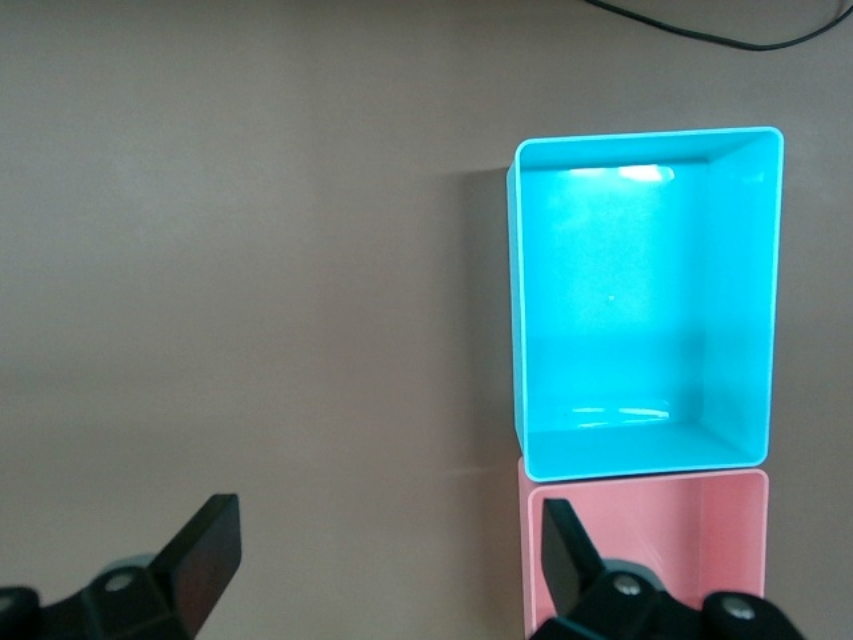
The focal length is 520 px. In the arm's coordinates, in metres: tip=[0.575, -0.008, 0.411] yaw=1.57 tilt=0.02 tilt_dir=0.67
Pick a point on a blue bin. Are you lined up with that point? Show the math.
Blue bin: pixel (521, 322)
Spot straight below the gripper: (412, 328)
Offset right in the picture ~ 0.100 m
Offset up in the picture ~ 0.019 m
Picture right, in the arm's axes = (cos(yaw), sin(yaw)) = (cos(1.57), sin(1.57)) = (0.001, 1.000)
Picture up, in the arm's axes = (-sin(yaw), cos(yaw)) = (-1.000, 0.001)
Move = offset right * picture right + offset up * picture up = 0.100 * (0.001, 1.000) + 0.019 * (-1.000, 0.001) = (-0.019, 0.100) m
Goal = tip + move = (0.575, -0.008) + (-0.019, 0.100) = (0.556, 0.092) m
Length of the move = sqrt((-0.019)**2 + 0.100**2) = 0.102 m
Lined up (within 0.02 m)? 0.102 >= 0.02, so no
